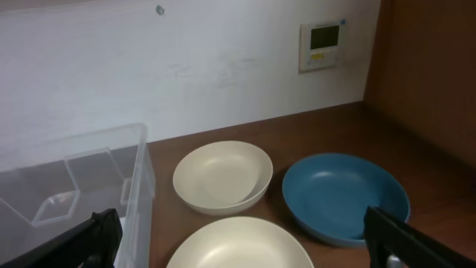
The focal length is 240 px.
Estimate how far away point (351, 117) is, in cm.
71.0
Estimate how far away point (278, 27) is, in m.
0.62
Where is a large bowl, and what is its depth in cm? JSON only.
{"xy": [335, 183], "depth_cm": 49.3}
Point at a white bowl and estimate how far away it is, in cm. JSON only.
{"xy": [224, 172], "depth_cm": 55.6}
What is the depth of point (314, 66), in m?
0.69
